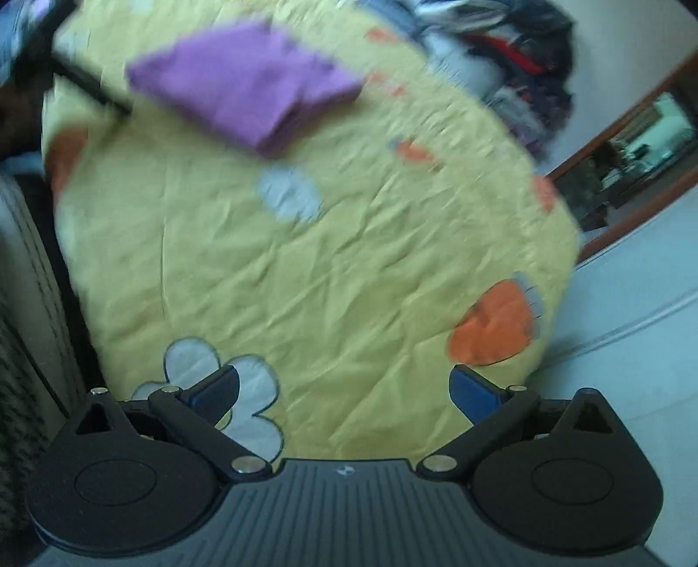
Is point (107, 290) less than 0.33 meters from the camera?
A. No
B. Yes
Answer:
B.
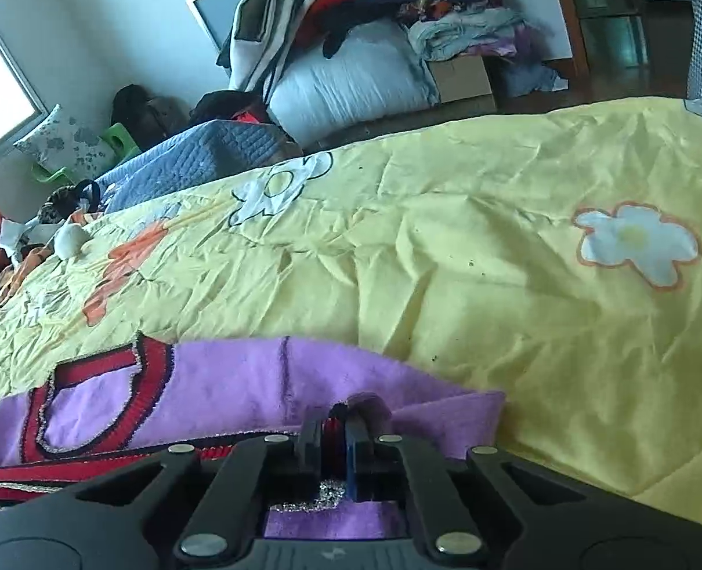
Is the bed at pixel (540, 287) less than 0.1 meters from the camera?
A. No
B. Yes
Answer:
A.
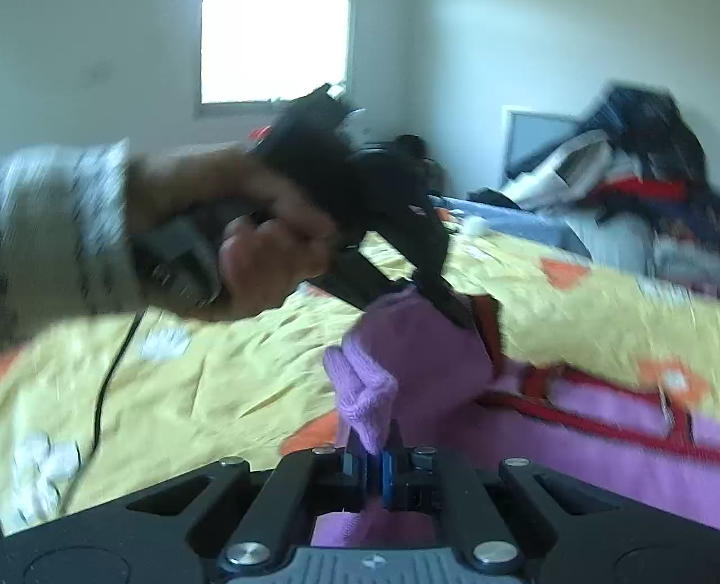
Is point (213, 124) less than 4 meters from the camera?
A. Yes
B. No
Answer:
A.
